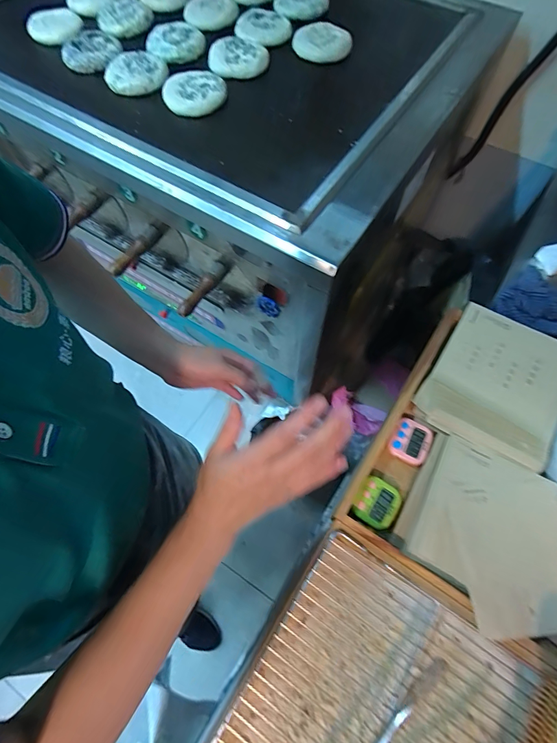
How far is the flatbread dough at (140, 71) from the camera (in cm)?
78.1
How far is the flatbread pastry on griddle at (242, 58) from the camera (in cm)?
80.3
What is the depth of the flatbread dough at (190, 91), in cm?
75.8
